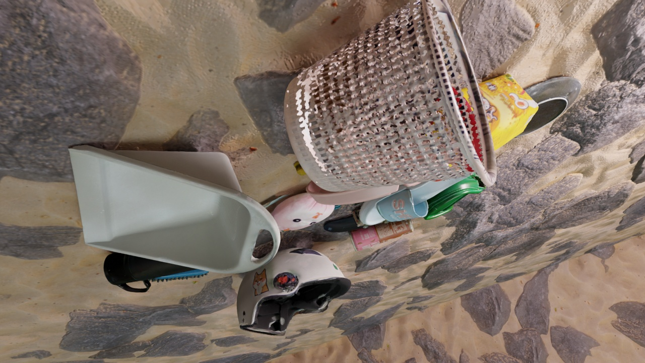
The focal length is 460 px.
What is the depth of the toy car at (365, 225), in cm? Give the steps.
Edges: (353, 211), (387, 223)
Actual size ~ 7.9 cm
Size in the image = sqrt((387 - 353)**2 + (223 - 211)**2) = 36 px
Distance from the camera = focal length * actual size / size in the image = 460 * 7.9 / 36 = 100.9 cm
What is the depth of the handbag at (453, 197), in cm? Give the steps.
Edges: (424, 217), (482, 182)
Actual size ~ 14.8 cm
Size in the image = sqrt((482 - 424)**2 + (217 - 182)**2) = 68 px
Distance from the camera = focal length * actual size / size in the image = 460 * 14.8 / 68 = 100.1 cm
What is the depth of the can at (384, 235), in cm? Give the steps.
Edges: (352, 242), (411, 222)
Actual size ~ 14.8 cm
Size in the image = sqrt((411 - 352)**2 + (242 - 222)**2) = 62 px
Distance from the camera = focal length * actual size / size in the image = 460 * 14.8 / 62 = 109.8 cm
